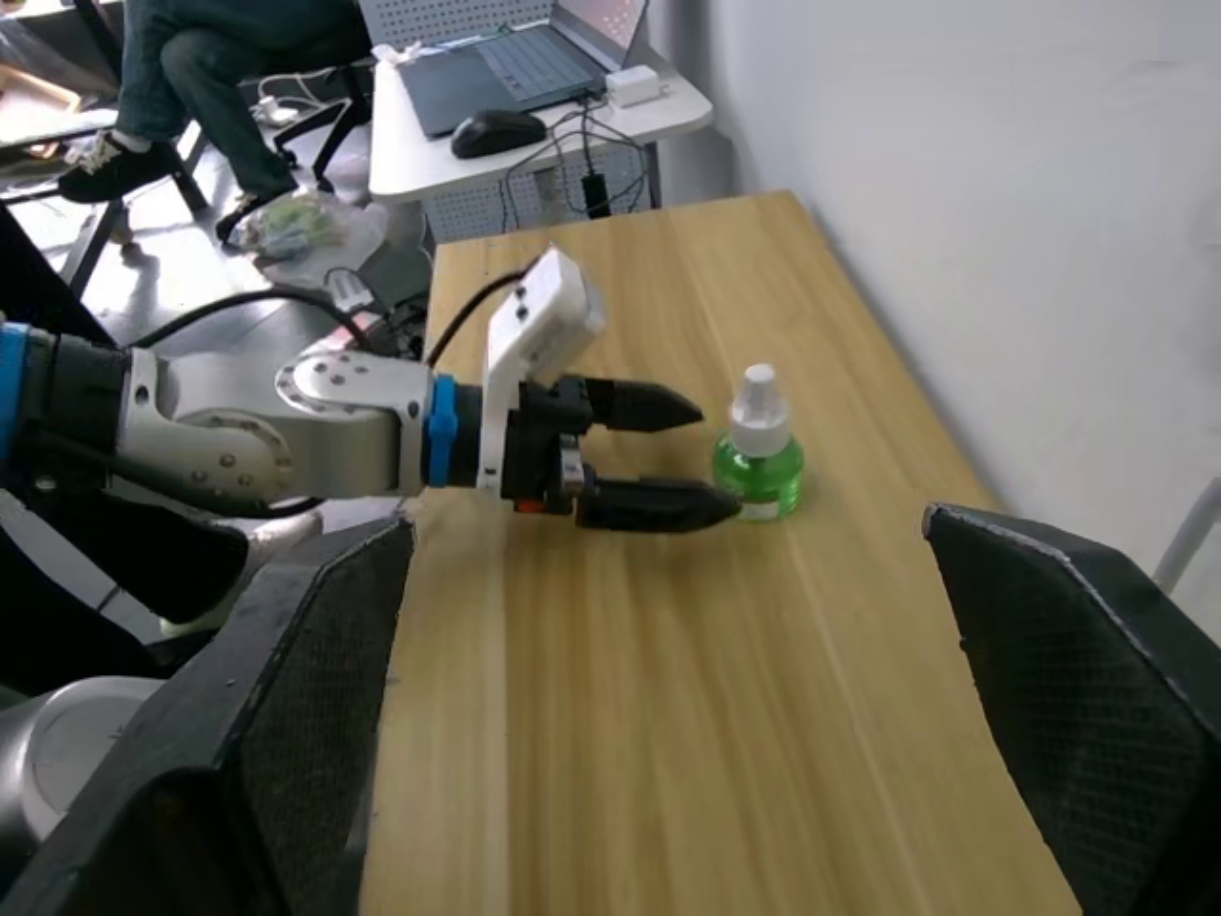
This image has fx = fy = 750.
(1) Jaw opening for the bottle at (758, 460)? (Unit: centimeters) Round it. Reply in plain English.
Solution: In reality, the bottle at (758, 460) is 4 centimeters wide.
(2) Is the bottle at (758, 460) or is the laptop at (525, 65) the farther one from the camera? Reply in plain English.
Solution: Comparing the bottle at (758, 460) with the laptop at (525, 65), the object at greater depth is the laptop.
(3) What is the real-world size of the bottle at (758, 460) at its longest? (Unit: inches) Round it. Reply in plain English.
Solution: The estimate for the length of the bottle at (758, 460) is 3 inches.
